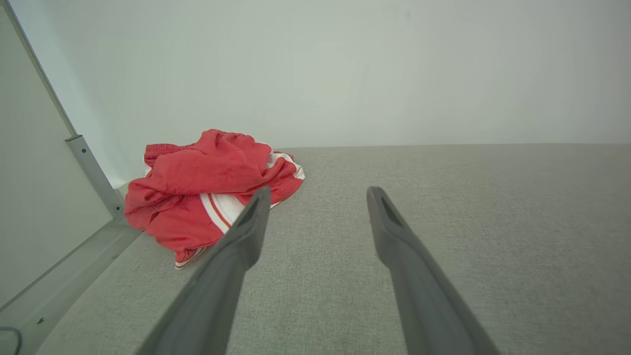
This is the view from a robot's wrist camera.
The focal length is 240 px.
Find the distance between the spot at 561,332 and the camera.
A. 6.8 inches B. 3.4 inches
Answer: A.
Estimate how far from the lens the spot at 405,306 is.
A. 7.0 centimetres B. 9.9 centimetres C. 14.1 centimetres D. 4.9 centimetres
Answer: A.
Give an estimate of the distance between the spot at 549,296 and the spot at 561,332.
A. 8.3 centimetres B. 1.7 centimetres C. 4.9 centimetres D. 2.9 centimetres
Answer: D.
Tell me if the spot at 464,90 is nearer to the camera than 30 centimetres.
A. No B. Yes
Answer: A.
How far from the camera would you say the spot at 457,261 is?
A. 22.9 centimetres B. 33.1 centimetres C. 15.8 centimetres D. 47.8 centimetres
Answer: A.
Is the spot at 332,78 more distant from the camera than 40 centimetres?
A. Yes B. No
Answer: A.
